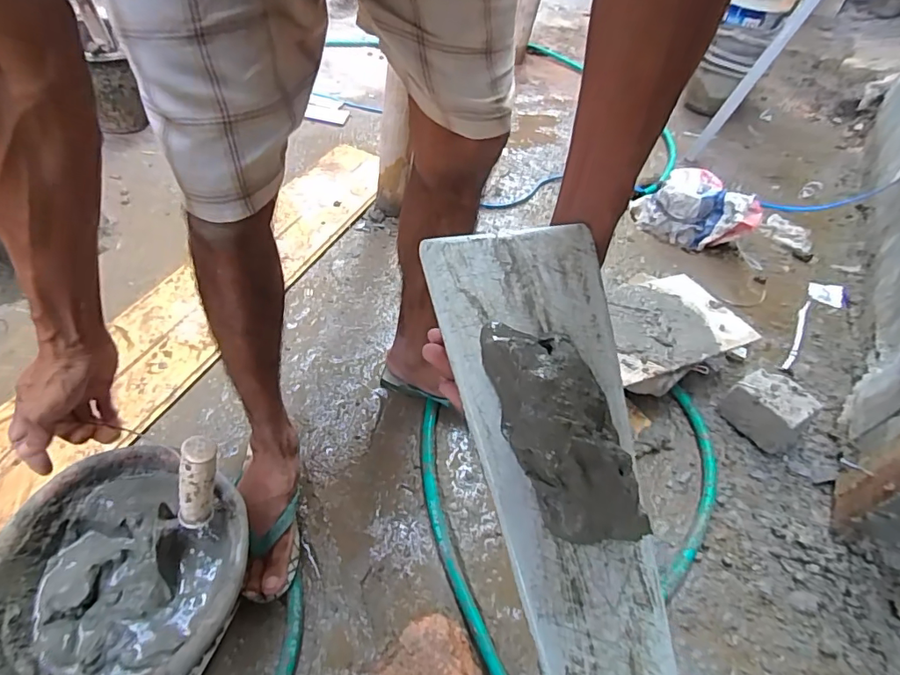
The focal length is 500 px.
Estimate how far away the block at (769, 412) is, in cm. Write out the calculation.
Endpoints: (731, 387), (797, 441)
True size: about 14.6 cm
Size in pixels = sqrt((797 - 731)^2 + (441 - 387)^2) = 85 px
Distance = focal length * true size / size in pixels = 500 * 14.6 / 85 = 85.9 cm
